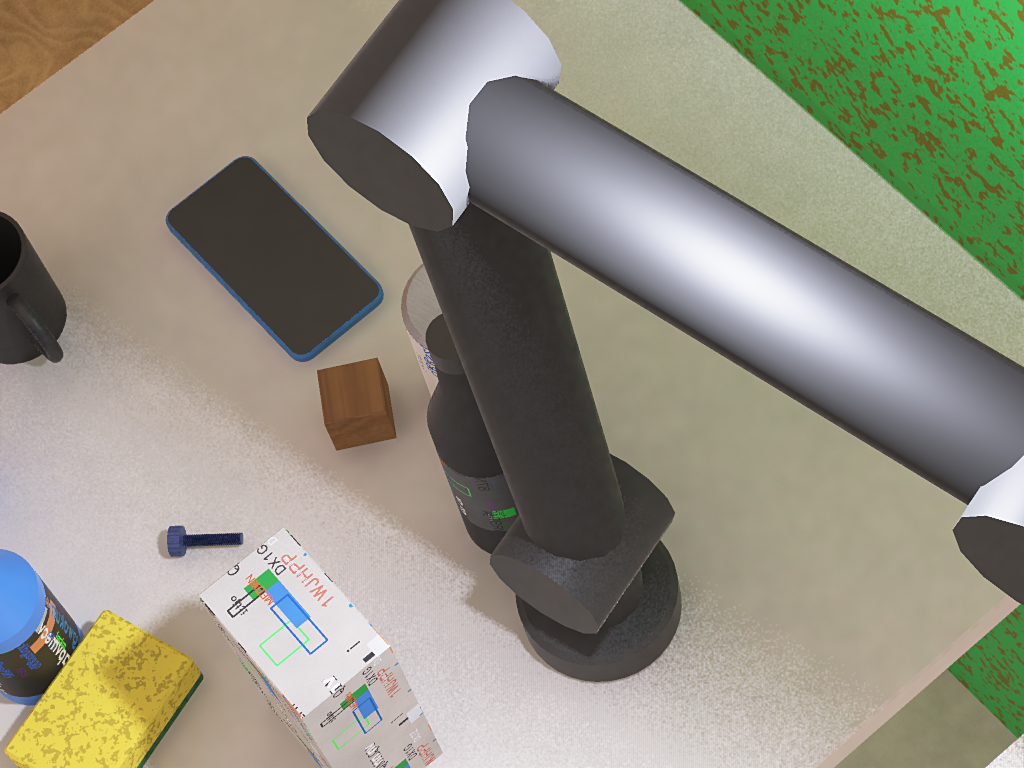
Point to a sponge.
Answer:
(107, 701)

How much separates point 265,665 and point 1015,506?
0.521m

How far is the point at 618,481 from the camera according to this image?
138.1 cm

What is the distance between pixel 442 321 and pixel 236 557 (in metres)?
0.287

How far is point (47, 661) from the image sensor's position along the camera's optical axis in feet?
4.859

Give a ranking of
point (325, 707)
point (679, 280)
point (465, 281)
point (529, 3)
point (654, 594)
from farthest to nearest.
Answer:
point (529, 3)
point (654, 594)
point (325, 707)
point (465, 281)
point (679, 280)

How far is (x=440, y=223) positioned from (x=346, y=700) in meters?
0.387

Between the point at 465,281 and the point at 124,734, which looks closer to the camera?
the point at 465,281

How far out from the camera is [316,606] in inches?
52.49

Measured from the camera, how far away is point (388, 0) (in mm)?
1728

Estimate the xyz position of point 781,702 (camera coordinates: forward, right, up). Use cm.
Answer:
(145.6, 15.7, -18.6)

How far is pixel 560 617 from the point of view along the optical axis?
1.412 metres

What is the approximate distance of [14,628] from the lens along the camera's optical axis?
1434 millimetres

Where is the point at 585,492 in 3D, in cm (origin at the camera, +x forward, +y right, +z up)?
(130.2, 3.8, -5.7)

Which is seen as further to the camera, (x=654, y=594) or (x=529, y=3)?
(x=529, y=3)

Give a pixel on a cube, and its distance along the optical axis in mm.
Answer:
[356, 404], 1541 mm

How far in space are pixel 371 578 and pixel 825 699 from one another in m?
0.287

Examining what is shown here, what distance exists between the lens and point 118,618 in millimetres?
1506

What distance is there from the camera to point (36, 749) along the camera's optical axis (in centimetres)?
147.4
